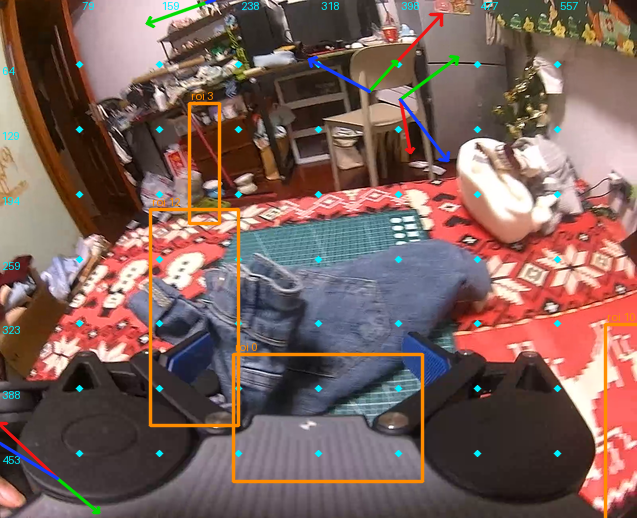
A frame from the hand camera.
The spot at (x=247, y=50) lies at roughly 139.3 centimeters from the camera.
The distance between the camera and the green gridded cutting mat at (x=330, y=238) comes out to 42.8 centimeters.
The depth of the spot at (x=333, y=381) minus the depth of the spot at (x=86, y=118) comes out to -145.6 centimeters.
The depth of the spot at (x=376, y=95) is 148.2 centimeters.
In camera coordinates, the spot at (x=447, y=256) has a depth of 26.8 centimeters.
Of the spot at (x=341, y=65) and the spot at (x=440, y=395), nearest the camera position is the spot at (x=440, y=395).
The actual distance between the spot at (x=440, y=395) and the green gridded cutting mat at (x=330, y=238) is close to 37.0 centimeters.
